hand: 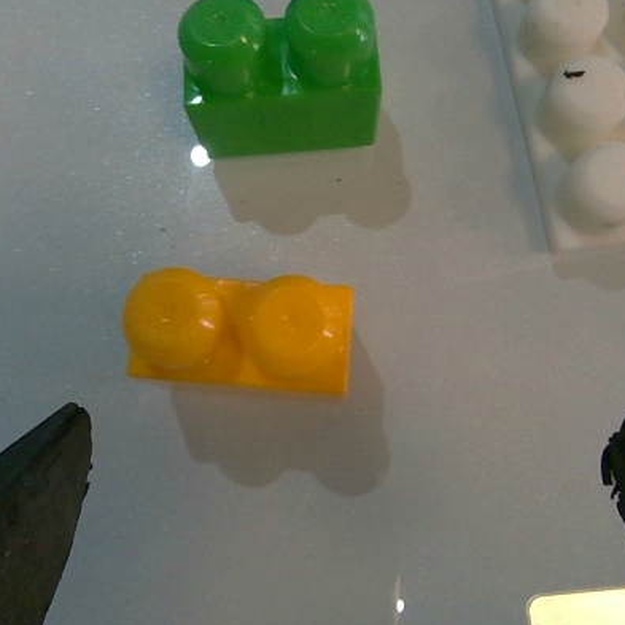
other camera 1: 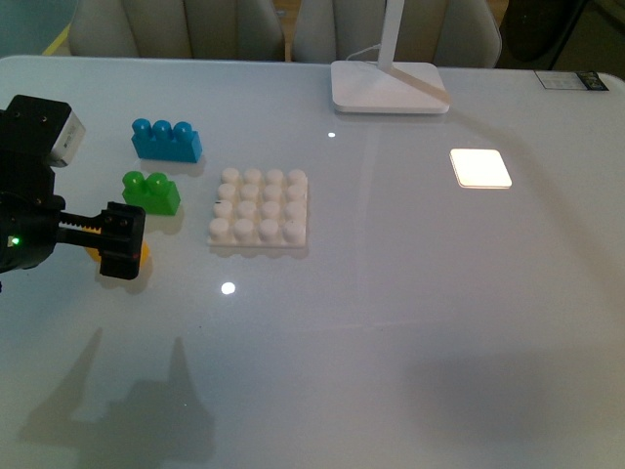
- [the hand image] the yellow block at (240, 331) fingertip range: 7.9 cm
